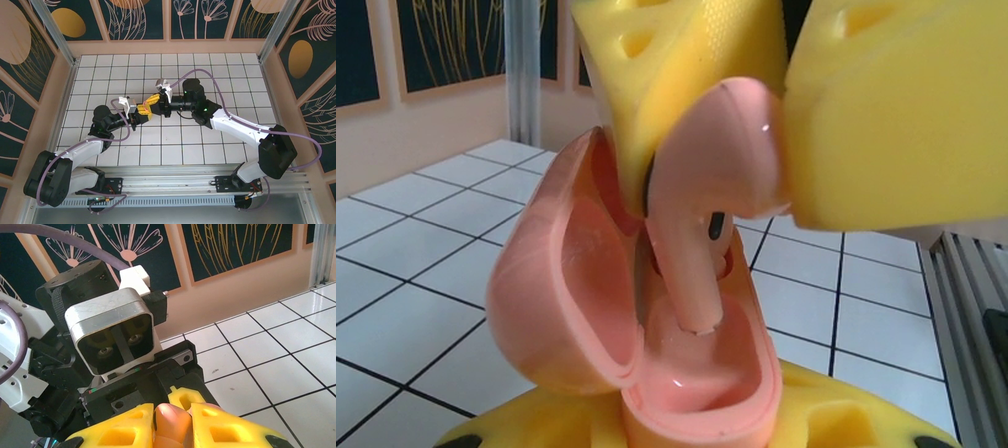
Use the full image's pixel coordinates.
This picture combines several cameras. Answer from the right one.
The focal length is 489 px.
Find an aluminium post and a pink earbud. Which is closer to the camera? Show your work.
Aluminium post: at (521, 18), depth ≈ 81.1 cm
Pink earbud: at (714, 174), depth ≈ 4.9 cm
Depths: 4.9 < 81.1
Closer to the camera: pink earbud
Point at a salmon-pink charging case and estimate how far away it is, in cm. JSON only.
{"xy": [695, 400], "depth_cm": 6.8}
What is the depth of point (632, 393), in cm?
6.4
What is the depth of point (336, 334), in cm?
39.5
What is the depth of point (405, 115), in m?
0.661
